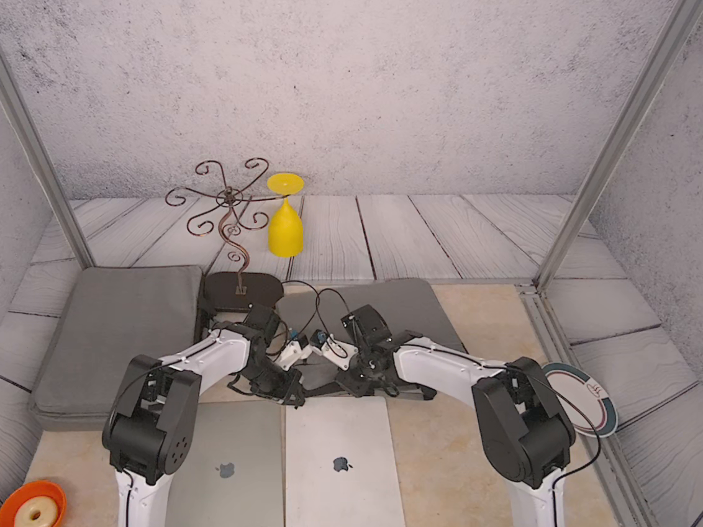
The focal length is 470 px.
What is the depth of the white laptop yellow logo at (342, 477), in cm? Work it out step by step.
Edges: (285, 477), (399, 477)
Actual size ≈ 21.5 cm
Apparent size = 399 − 285 = 114 px
Distance from the camera = focal length × actual size ÷ apparent size = 470 × 21.5 ÷ 114 = 88.6 cm
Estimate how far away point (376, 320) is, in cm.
82.1
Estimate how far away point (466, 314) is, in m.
1.177
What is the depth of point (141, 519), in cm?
59.1
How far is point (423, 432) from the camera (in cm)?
96.0
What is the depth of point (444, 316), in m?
1.138
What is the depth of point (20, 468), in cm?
92.9
